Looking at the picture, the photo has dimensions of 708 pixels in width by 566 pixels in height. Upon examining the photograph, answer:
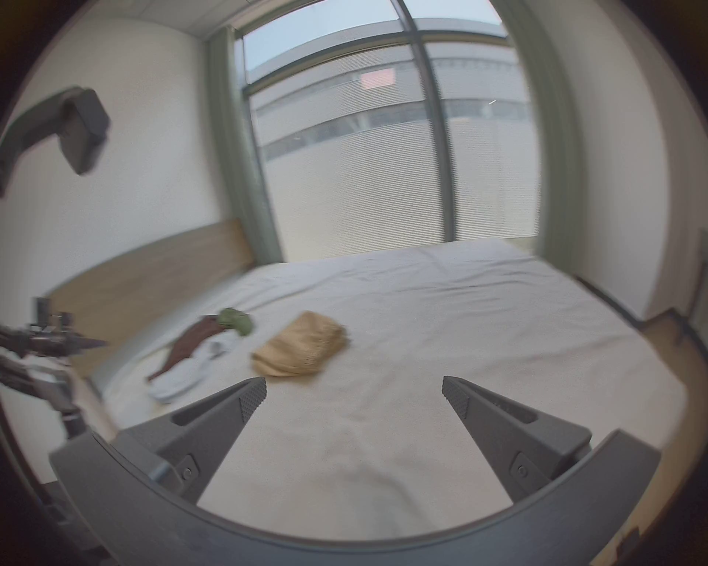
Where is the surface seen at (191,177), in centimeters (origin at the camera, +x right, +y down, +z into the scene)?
(-117.2, -77.2, 101.8)

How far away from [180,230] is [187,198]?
25.1 centimetres

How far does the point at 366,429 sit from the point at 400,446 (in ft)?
0.222

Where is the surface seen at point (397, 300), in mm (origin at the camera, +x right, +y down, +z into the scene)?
(161, 61, 685)

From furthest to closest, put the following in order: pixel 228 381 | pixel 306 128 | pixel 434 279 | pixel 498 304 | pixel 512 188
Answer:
pixel 306 128 → pixel 512 188 → pixel 434 279 → pixel 498 304 → pixel 228 381

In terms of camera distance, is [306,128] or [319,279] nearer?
[319,279]

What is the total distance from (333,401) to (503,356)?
397 millimetres

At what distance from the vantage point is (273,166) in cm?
140.1

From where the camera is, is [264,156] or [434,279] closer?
[434,279]

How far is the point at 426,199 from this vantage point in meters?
1.300

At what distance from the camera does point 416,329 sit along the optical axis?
0.523m

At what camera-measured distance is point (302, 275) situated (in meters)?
1.140

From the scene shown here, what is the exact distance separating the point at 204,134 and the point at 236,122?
304mm

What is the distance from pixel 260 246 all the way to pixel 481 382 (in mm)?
1669

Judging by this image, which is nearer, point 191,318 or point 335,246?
point 191,318

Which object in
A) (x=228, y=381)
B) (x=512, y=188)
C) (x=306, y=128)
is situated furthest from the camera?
(x=306, y=128)

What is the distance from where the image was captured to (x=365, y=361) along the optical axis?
452 millimetres

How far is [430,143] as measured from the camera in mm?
1120

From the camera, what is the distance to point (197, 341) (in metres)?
0.548

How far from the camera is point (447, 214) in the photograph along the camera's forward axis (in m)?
1.225

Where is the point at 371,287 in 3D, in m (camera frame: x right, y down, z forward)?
(0.082, 0.016, 0.824)

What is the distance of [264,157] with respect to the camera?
4.524ft

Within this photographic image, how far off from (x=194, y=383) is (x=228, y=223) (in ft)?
4.259
